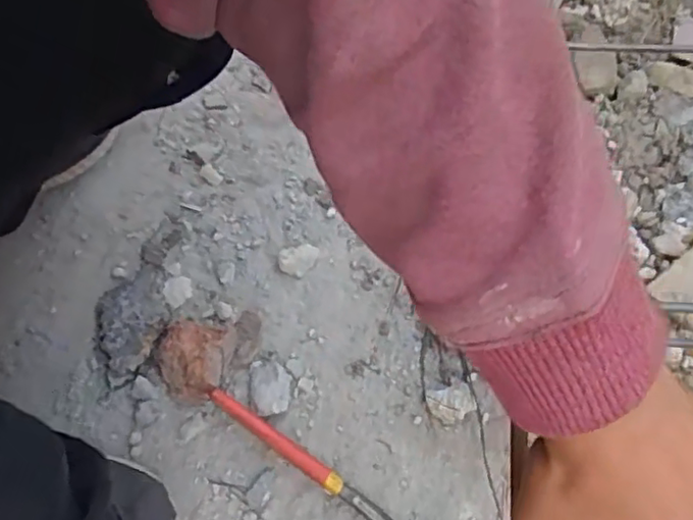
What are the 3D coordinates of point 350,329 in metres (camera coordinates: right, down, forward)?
(0.003, 0.061, 0.553)

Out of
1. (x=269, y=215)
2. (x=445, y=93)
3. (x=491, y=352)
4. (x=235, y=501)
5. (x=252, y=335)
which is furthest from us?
(x=269, y=215)

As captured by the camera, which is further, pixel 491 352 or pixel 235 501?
pixel 235 501

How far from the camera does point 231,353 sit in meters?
0.534

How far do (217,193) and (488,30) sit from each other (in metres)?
0.459

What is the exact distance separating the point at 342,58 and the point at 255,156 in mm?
456

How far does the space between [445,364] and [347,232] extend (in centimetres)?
14.8

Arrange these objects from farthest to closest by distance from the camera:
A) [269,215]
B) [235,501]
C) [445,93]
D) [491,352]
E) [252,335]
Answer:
1. [269,215]
2. [252,335]
3. [235,501]
4. [491,352]
5. [445,93]

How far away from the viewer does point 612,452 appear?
222 millimetres

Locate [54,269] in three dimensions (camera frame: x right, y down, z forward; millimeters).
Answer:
(-260, 9, 573)

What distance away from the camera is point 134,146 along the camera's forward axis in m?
0.619

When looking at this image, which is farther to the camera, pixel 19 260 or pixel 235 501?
pixel 19 260

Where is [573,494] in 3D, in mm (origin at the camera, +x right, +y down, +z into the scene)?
(83, 86, 231)

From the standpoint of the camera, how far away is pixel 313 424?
0.512 meters

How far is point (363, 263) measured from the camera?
0.573 metres

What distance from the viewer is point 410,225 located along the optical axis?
8.00 inches

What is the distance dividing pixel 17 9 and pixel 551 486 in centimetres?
36.4

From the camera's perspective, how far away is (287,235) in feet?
1.926

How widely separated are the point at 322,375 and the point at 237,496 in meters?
0.116

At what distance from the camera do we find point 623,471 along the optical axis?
22.2cm

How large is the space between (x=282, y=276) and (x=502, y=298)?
38.6 cm

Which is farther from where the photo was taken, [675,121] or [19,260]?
[675,121]

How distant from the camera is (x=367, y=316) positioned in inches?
21.95
